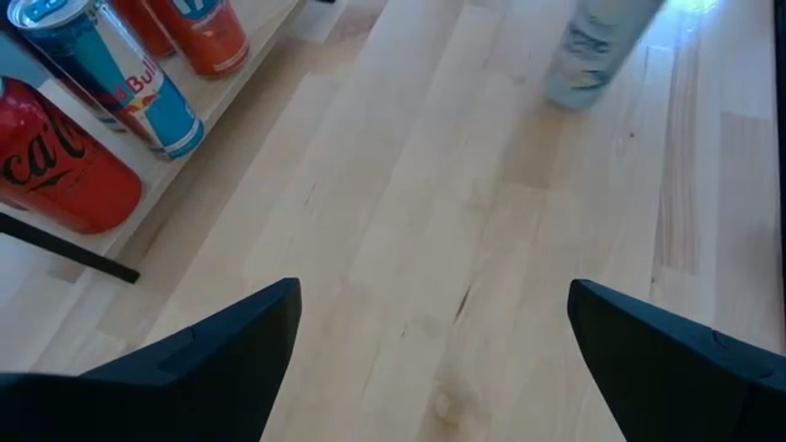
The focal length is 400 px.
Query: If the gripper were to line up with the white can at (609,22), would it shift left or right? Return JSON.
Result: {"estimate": "right"}
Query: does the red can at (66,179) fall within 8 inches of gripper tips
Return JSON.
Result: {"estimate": false}
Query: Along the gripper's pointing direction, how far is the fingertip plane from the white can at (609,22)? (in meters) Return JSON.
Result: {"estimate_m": 0.245}
